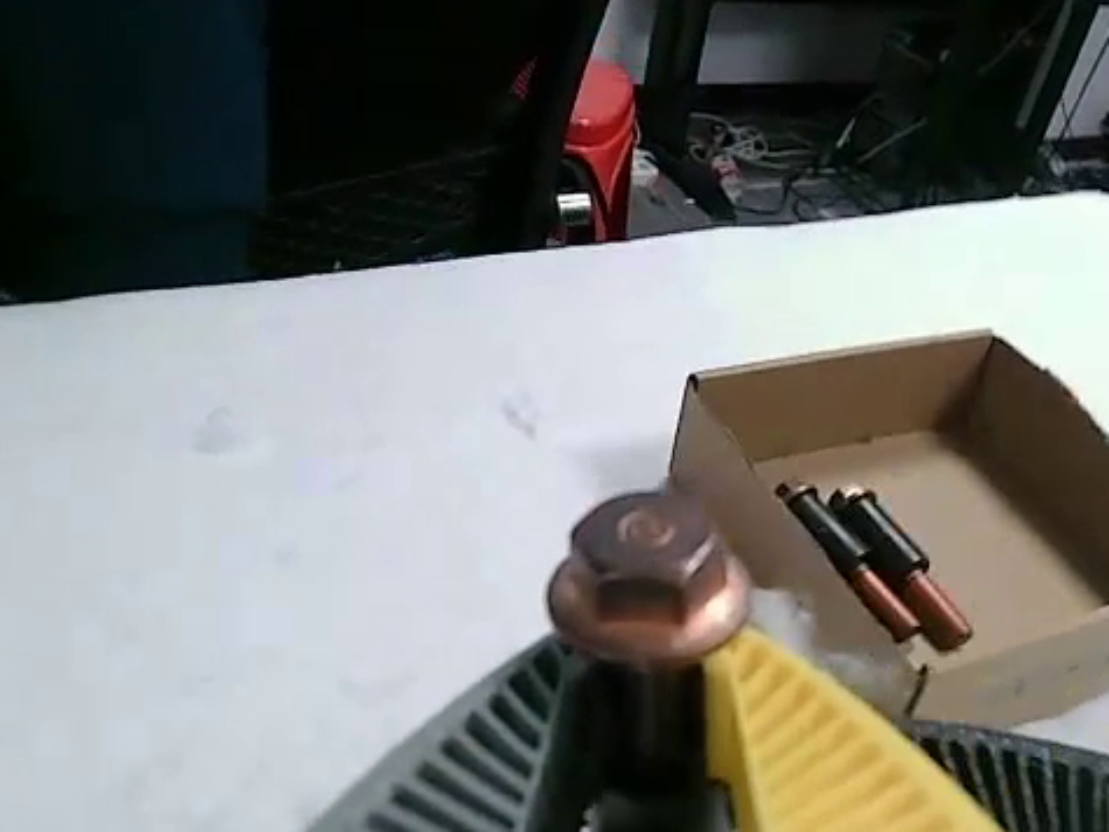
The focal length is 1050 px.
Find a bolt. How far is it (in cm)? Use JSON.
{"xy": [638, 578], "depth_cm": 10.7}
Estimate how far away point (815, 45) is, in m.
2.488
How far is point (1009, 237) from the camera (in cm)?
65.4
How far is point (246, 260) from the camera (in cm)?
52.1
